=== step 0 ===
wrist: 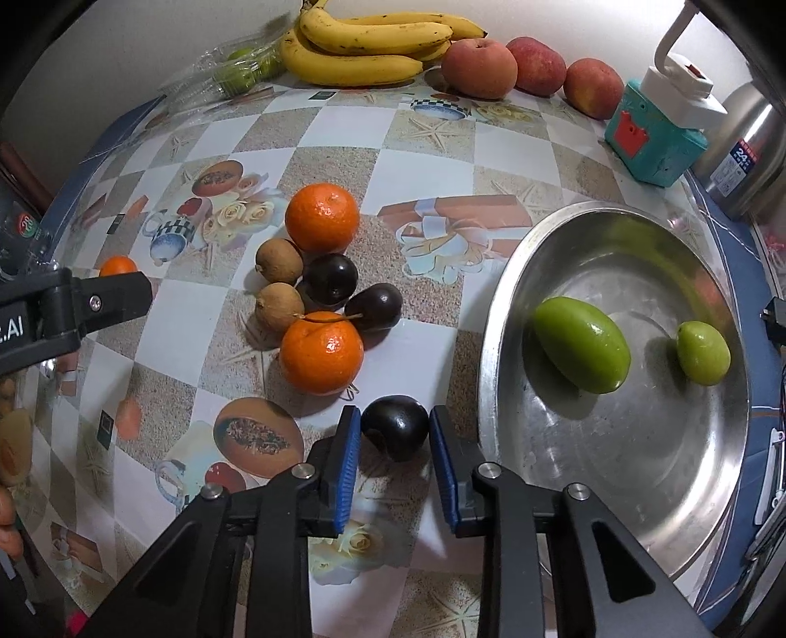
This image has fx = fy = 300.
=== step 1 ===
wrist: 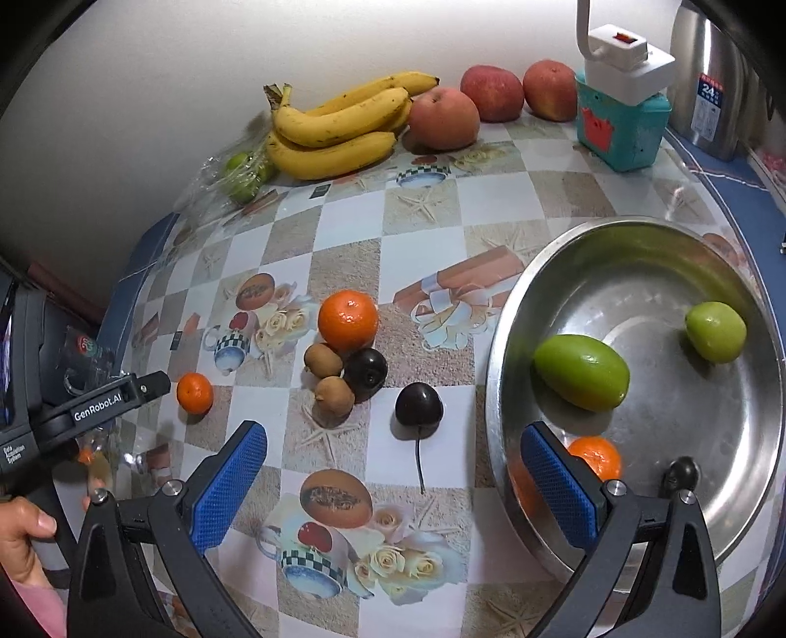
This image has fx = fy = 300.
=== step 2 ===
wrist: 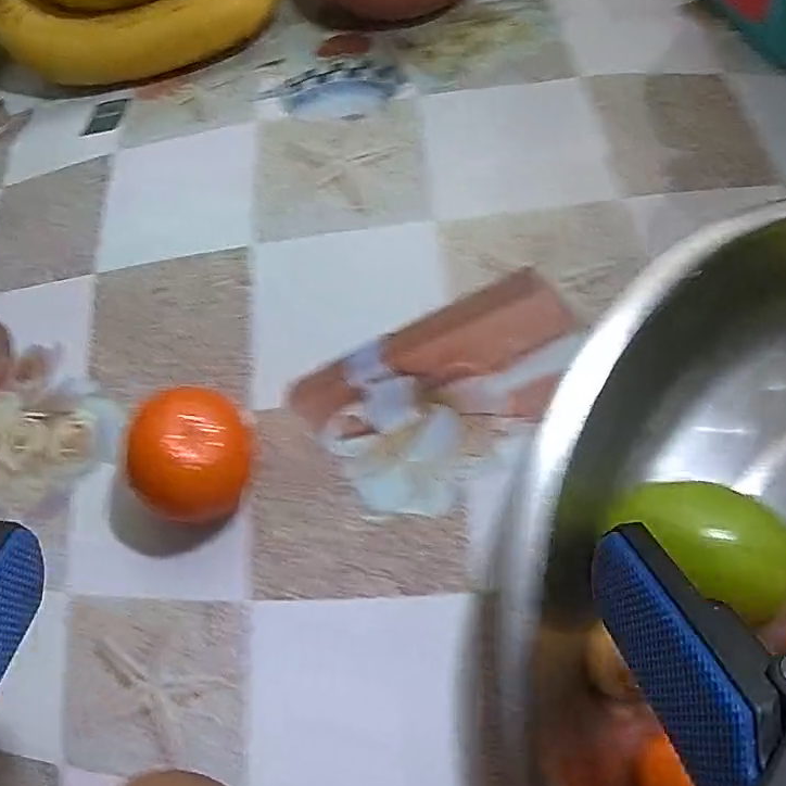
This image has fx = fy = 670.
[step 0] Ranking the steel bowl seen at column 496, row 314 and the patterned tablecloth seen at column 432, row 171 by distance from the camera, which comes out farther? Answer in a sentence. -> Ranking the steel bowl seen at column 496, row 314 and the patterned tablecloth seen at column 432, row 171 by depth, the farther comes out as the patterned tablecloth.
